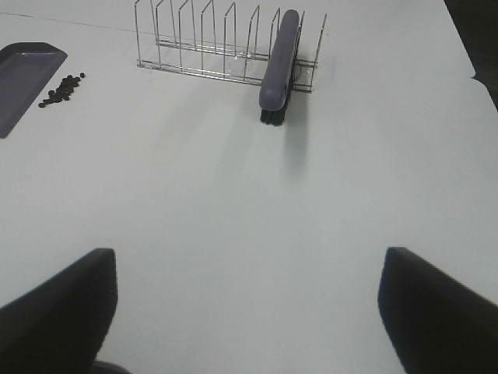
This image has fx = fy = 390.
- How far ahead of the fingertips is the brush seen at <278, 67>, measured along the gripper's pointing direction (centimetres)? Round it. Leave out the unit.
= 40
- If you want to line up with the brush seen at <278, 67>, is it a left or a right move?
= right
